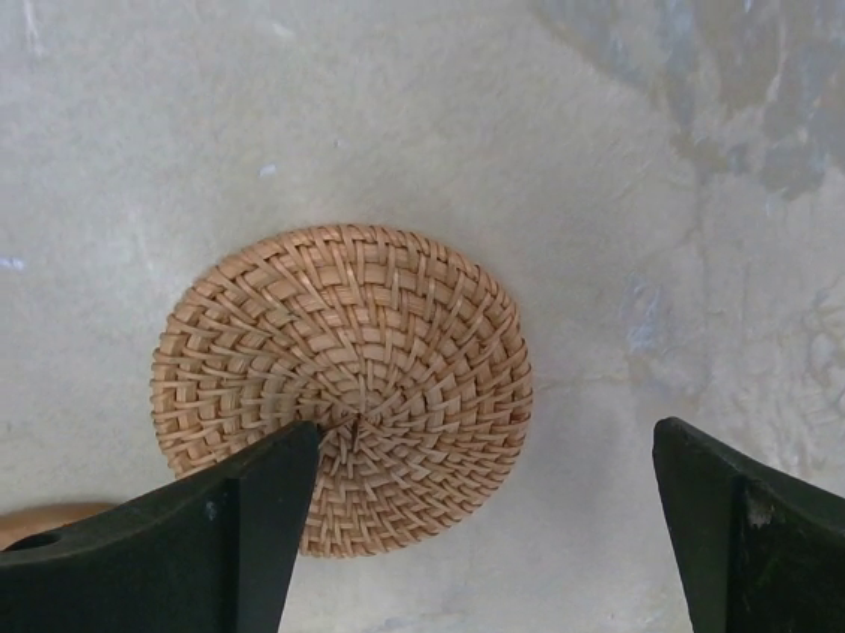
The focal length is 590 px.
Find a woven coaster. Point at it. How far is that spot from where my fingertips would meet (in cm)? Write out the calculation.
Where the fingertips would meet: pixel (484, 429), depth ≈ 15.0 cm
Woven coaster: pixel (343, 380), depth ≈ 14.7 cm
Forward = object depth - fingertip depth = 14.7 - 15.0 = -0.3 cm
Right of the fingertips ≈ -3.5 cm
Down from the fingertips ≈ -1.2 cm
Total distance = √(forward² + right² + down²) = √((-0.3)² + (-3.5)² + (-1.2)²) = 3.7 cm
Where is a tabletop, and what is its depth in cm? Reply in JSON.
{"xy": [720, 180], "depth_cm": 15.1}
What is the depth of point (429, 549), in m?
0.19
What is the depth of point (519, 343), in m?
0.16
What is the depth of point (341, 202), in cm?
13.4
